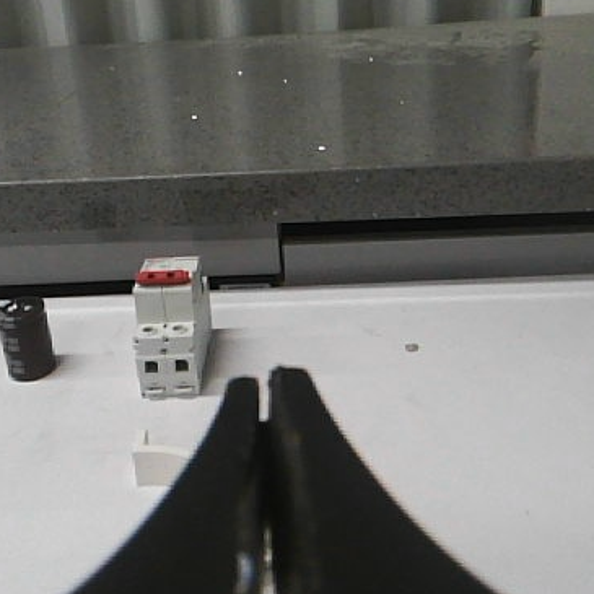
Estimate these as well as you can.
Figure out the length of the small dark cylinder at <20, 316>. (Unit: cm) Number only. 5.2
